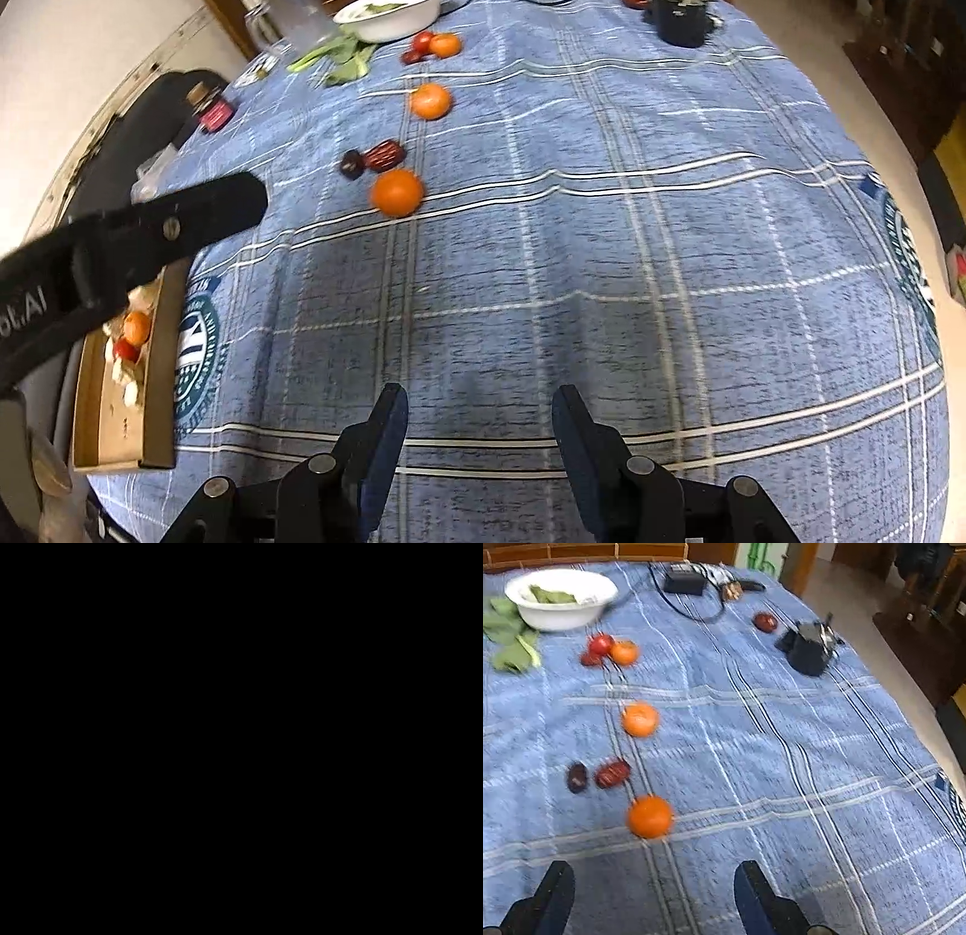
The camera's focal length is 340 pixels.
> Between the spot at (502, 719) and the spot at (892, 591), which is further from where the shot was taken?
the spot at (892, 591)
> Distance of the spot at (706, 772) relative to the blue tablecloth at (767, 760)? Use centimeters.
6.3 cm
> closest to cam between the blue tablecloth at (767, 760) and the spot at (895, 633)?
the blue tablecloth at (767, 760)
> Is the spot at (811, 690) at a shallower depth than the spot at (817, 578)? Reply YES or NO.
YES
